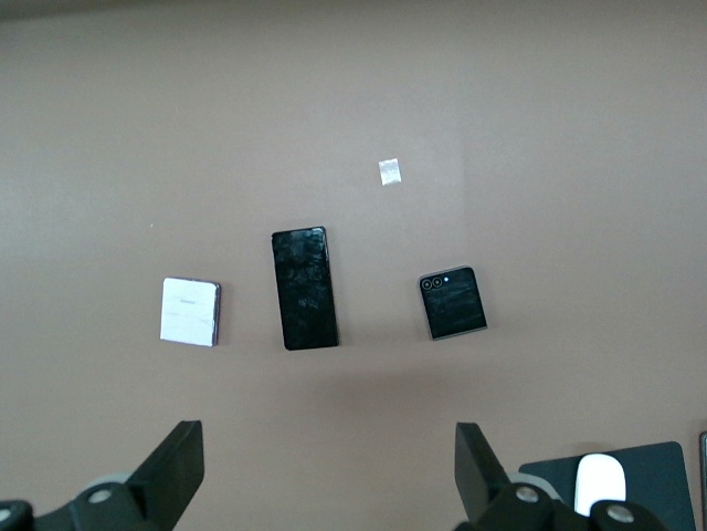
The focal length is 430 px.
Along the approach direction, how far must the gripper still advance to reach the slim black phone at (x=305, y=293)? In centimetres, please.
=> 39.8 cm
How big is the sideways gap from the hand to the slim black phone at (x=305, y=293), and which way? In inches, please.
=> left: 2.3 in
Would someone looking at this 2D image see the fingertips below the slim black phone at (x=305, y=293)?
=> yes
